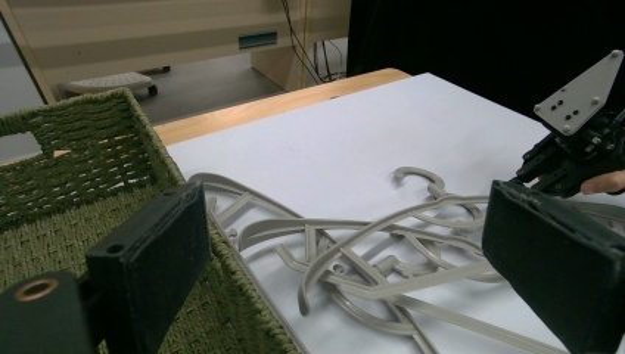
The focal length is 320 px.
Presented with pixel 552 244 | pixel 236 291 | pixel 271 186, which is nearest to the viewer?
pixel 552 244

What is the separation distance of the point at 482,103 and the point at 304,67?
4.327 feet

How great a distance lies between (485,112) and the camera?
0.600 metres

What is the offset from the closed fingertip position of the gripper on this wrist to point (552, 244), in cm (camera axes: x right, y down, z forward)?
(4.2, 0.8, -4.3)

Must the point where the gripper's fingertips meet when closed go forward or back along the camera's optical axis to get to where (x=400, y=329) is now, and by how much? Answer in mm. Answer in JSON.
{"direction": "forward", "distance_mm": 147}

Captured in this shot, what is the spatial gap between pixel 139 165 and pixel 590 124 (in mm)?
478

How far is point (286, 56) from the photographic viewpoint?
185.3cm

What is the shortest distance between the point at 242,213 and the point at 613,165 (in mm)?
385

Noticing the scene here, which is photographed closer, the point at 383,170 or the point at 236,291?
the point at 236,291

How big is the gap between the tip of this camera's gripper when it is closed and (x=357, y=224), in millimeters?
233

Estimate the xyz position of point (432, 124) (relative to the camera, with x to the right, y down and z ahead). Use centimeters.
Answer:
(20.8, -8.9, 54.8)

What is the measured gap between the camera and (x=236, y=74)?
81.38 inches

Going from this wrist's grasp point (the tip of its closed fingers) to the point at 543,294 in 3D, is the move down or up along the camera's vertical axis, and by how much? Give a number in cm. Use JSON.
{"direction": "down", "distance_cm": 2.1}

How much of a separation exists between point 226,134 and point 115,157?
16.4 centimetres

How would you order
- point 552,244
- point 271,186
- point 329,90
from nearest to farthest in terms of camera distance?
1. point 552,244
2. point 271,186
3. point 329,90

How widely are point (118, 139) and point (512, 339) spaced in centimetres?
40.6

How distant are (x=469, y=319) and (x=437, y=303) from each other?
35 millimetres

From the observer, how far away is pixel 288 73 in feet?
6.214

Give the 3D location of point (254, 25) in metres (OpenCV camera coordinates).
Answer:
(-0.267, -0.701, 1.482)

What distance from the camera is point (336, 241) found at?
33.2 cm

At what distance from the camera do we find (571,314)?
66mm

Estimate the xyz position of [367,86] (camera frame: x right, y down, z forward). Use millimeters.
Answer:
(121, -193, 684)

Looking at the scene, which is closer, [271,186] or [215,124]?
[271,186]

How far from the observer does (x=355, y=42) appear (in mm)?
1491

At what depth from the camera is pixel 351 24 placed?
1.476 meters

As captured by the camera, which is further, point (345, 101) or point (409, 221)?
point (345, 101)

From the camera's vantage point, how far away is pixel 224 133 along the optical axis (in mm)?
476
